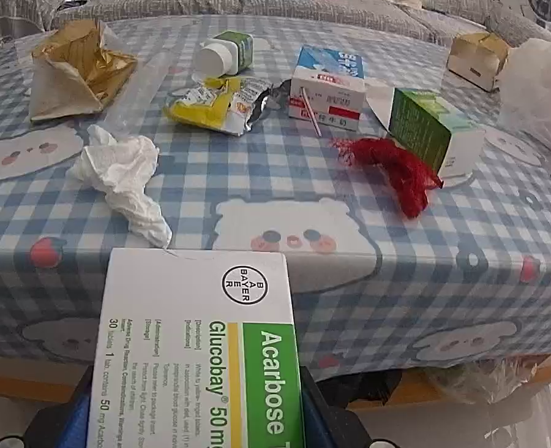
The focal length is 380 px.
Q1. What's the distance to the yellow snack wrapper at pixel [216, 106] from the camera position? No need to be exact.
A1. ~30 centimetres.

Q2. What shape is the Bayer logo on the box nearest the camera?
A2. The logo is a circle.

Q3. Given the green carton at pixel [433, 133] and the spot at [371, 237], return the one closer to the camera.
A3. The spot at [371, 237].

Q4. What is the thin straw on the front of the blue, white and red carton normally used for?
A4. Sipping a drink

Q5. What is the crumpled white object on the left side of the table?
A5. It looks like a crumpled tissue.

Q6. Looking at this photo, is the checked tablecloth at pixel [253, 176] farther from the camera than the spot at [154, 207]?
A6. Yes.

